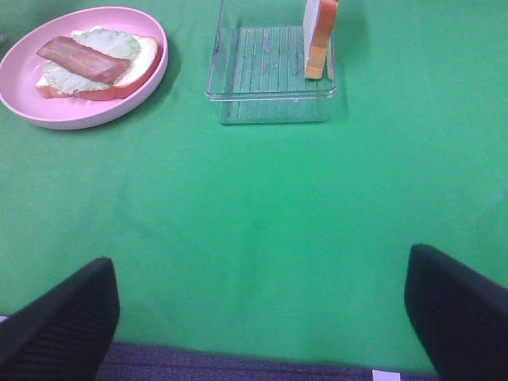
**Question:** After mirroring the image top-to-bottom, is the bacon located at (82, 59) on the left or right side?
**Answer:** Left

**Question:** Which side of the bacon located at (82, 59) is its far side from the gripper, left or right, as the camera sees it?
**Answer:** Left

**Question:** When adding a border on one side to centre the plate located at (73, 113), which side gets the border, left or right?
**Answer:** Left

